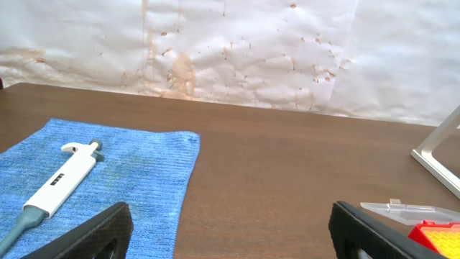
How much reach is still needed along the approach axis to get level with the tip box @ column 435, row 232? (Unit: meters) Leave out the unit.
0.117
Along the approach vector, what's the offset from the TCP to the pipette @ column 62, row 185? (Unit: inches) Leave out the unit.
5.9
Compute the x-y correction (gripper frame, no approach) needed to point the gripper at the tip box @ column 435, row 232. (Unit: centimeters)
right 21.7, down 13.3
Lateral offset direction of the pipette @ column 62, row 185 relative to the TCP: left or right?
left
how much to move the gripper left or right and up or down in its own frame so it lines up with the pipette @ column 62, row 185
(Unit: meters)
left 0.220, down 0.121
